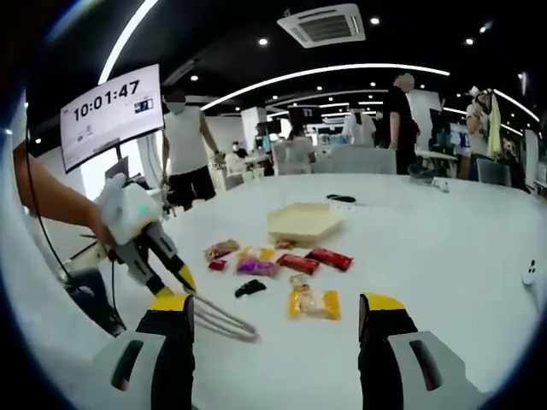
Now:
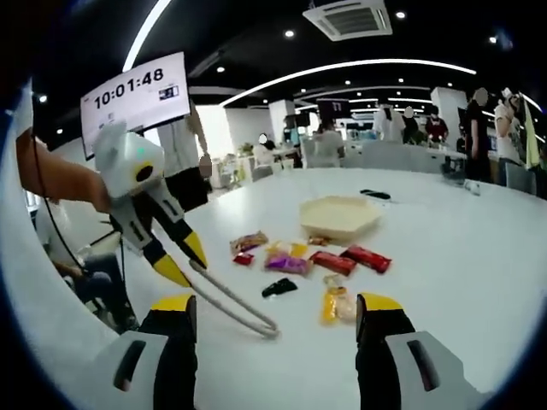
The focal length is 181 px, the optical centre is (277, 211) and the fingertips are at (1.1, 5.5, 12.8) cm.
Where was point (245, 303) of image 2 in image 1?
[226, 312]
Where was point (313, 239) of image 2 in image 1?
[280, 243]
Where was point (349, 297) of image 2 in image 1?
[312, 293]
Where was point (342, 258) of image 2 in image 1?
[307, 259]
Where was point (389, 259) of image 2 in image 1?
[350, 258]
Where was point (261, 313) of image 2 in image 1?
[241, 320]
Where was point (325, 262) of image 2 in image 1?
[291, 264]
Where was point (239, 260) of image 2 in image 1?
[213, 266]
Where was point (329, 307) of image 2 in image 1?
[294, 303]
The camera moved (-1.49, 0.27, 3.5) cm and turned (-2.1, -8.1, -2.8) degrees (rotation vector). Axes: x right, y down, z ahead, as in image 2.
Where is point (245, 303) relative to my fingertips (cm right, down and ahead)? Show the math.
In image 1: (226, 312)
Lens distortion: too large to triangulate
Depth ≈ 20.5 cm
Right of the camera ≈ -4.0 cm
Down from the camera ≈ 11.6 cm
Offset = (right, down, depth) − fingertips = (-4.0, 11.6, 20.5) − (1.1, 5.5, 12.8) = (-5.1, 6.1, 7.7) cm
If I closed now, would that point be between the fingertips? no
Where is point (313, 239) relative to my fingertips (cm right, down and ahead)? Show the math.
In image 1: (280, 243)
Lens distortion: small
With the camera's turn undone = (280, 243) rotated by (2.1, 8.1, 2.8) degrees = (304, 237)
Parallax in x = 304 − 313 = -9 px, too small to triangulate
Depth ≈ 37.3 cm
Right of the camera ≈ 7.6 cm
Down from the camera ≈ 5.8 cm
Offset = (right, down, depth) − fingertips = (7.6, 5.8, 37.3) − (1.1, 5.5, 12.8) = (6.5, 0.3, 24.5) cm
If I closed now, would that point be between the fingertips? no
